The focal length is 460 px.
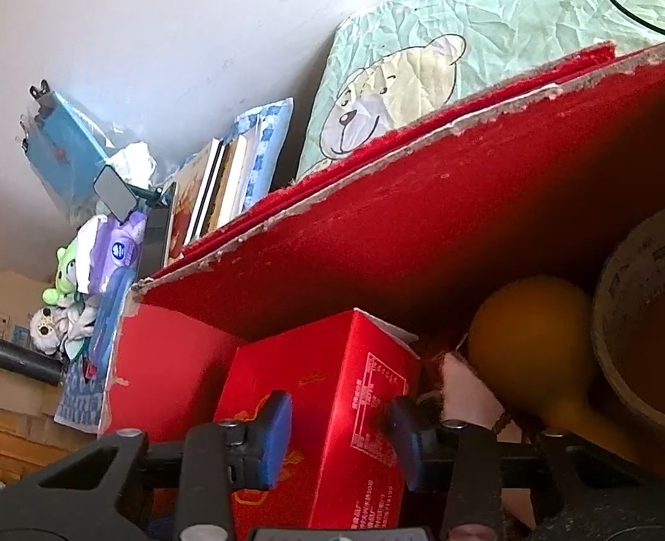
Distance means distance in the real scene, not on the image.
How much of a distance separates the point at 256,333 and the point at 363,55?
1.050ft

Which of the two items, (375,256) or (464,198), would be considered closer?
(464,198)

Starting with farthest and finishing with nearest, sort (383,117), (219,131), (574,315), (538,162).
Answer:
(219,131) > (383,117) > (574,315) > (538,162)

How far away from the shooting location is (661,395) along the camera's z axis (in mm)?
146

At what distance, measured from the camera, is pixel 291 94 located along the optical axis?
24.77 inches

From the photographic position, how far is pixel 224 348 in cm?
26.2

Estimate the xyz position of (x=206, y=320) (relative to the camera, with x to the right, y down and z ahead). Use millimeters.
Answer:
(-72, 28, 252)

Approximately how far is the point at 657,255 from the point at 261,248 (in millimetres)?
155

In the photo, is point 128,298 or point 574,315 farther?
point 128,298

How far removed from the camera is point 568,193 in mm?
132

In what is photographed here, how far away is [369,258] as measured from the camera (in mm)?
177

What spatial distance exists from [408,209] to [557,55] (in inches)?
8.53

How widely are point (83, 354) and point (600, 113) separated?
805mm

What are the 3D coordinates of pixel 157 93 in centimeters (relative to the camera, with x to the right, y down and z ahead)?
(-27.8, -28.2, 65.2)

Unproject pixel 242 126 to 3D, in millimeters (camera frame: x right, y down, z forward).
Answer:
(-120, -191, 579)

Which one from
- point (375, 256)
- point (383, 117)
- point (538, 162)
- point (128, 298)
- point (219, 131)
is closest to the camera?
point (538, 162)

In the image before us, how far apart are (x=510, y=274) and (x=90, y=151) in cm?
71.6

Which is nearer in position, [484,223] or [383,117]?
[484,223]

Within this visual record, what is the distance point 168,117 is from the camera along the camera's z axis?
0.697 metres

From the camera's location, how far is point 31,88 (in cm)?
61.7

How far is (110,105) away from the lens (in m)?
0.679

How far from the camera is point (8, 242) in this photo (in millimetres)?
1267

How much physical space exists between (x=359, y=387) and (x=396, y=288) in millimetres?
66
